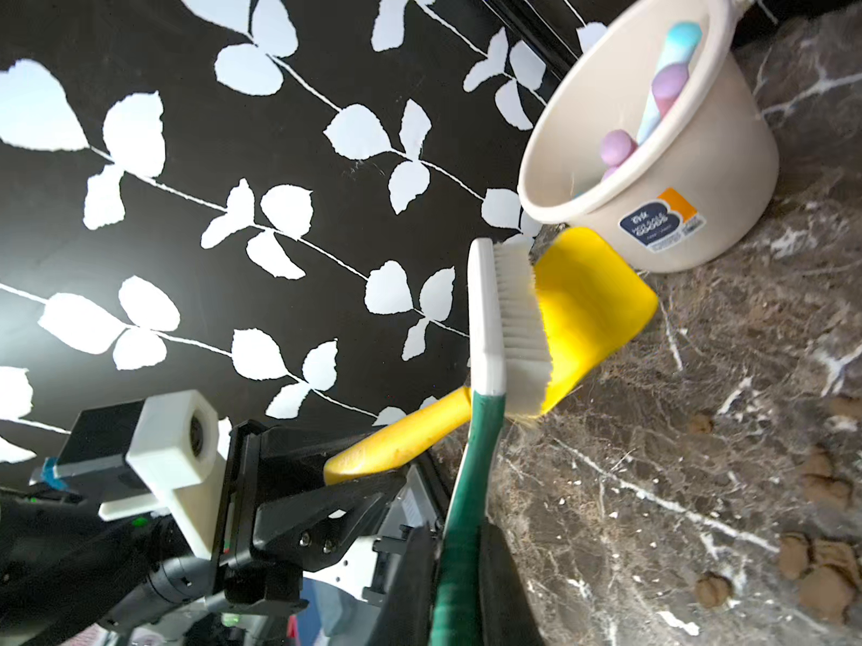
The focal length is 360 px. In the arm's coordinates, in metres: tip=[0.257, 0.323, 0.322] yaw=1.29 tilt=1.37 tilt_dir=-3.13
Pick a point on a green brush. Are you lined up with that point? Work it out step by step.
Green brush: pixel (486, 314)
Where the gripper would land if it went straight down: (455, 538)
Gap right in the picture ≈ 0.011 m
Gap up in the picture ≈ 0.073 m
Picture right, in the arm's axes = (cos(yaw), sin(yaw)) = (cos(1.29), sin(1.29)) = (0.277, 0.961)
Picture up, in the arm's axes = (-sin(yaw), cos(yaw)) = (-0.961, 0.277)
Move = gap right * picture right + gap up * picture up = 0.011 * (0.277, 0.961) + 0.073 * (-0.961, 0.277) = (-0.067, 0.031) m
New position = tip + move = (0.257, 0.323) + (-0.067, 0.031) = (0.190, 0.354) m
Distance to move = sqrt((-0.067)^2 + 0.031^2) = 0.074 m
Lined up (within 0.02 m)? 0.074 >= 0.02, so no
